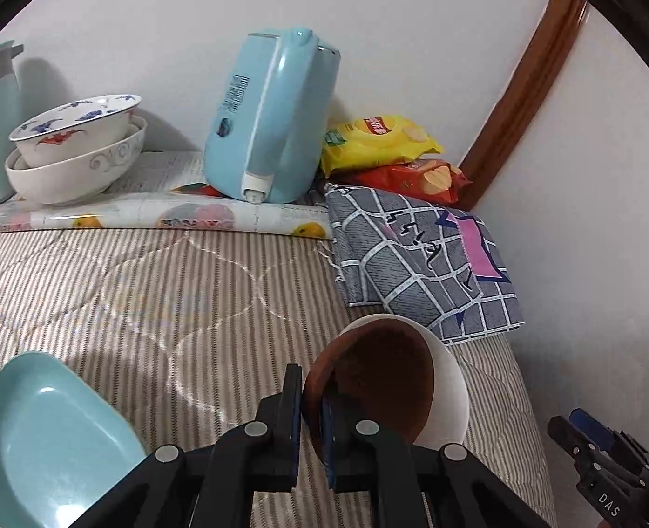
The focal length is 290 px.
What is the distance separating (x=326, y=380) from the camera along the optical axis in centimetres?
9.7

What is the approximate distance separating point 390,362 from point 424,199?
280mm

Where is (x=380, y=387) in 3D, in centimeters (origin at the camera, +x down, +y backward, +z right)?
(5.9, -12.8, 2.8)

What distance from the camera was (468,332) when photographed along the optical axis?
0.32 meters

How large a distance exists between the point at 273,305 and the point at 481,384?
0.838 ft

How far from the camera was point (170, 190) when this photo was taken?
12.19 inches

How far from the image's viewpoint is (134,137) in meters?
0.24

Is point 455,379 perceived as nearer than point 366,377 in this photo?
No

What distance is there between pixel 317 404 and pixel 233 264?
205 millimetres

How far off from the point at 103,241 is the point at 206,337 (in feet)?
0.52

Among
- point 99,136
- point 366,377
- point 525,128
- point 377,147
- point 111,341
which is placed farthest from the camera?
point 525,128

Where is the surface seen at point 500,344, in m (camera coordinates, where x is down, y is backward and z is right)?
(0.105, -0.341, 0.253)

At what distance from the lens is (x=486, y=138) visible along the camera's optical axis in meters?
0.48

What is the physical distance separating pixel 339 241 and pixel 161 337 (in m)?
0.19

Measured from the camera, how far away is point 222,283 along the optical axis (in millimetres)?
251

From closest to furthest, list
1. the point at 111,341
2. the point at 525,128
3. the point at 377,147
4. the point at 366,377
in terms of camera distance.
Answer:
the point at 366,377
the point at 111,341
the point at 377,147
the point at 525,128

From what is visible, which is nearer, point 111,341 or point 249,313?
point 111,341

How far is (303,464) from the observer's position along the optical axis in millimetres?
169

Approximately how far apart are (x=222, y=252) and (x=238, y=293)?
5.2cm

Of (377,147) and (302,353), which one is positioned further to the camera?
(377,147)

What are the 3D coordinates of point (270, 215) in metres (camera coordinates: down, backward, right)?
(-0.052, -0.294, -0.056)

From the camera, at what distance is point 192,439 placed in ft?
0.51

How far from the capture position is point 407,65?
377 mm
